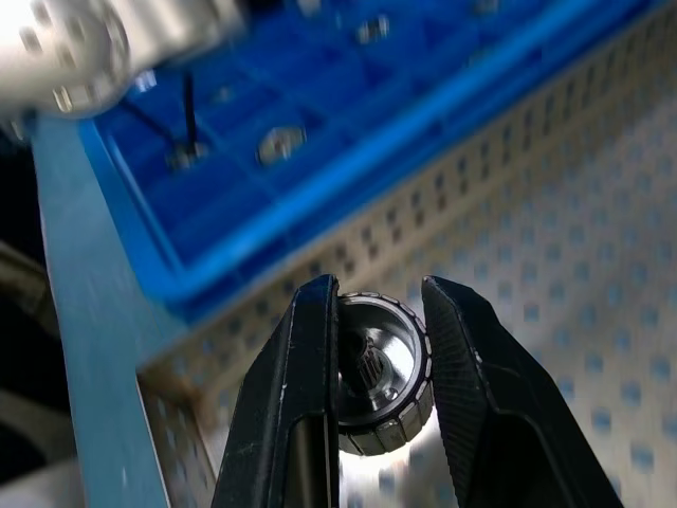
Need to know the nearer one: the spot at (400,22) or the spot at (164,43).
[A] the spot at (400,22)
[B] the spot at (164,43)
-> B
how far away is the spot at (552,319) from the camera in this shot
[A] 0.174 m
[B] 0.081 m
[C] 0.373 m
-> A
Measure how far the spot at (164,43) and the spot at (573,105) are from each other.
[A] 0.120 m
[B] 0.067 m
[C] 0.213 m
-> C
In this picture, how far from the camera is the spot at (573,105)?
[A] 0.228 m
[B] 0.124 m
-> A
